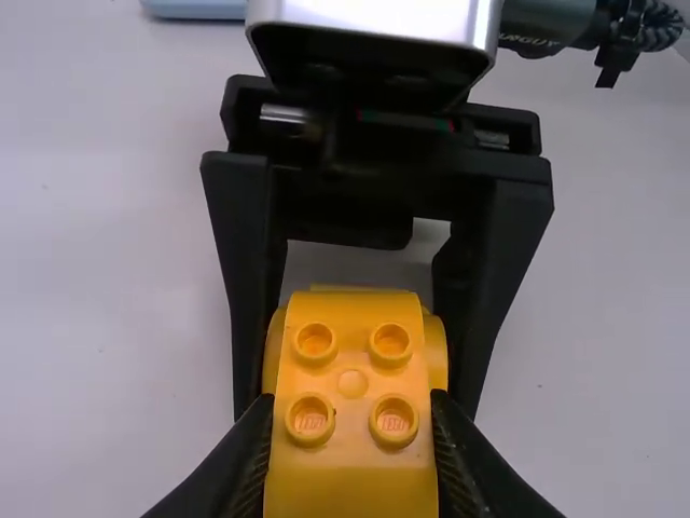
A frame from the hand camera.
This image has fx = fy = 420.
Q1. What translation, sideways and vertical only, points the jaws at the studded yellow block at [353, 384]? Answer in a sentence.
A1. That's 0.0 inches left and 0.5 inches up.

